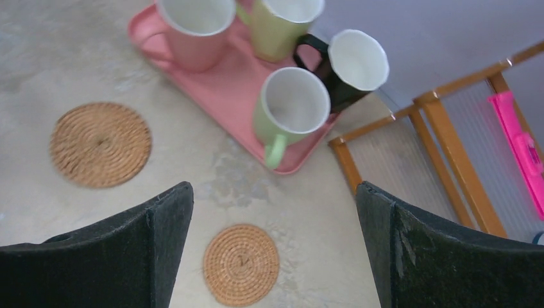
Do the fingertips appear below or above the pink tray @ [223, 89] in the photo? In the photo, the fingertips are below the pink tray @ [223, 89].
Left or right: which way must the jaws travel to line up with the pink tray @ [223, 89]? Left, judging by the image.
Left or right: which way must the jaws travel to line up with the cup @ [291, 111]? Right, judging by the image.
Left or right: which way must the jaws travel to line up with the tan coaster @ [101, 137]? Left, judging by the image.
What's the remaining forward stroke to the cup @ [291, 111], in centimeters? 21.1 cm along the approach axis.
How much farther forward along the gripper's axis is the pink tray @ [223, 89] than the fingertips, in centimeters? About 24.5 cm along the axis.
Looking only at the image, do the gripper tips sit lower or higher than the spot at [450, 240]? The gripper tips are higher in the image.
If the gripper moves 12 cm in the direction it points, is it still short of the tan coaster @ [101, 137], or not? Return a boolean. true
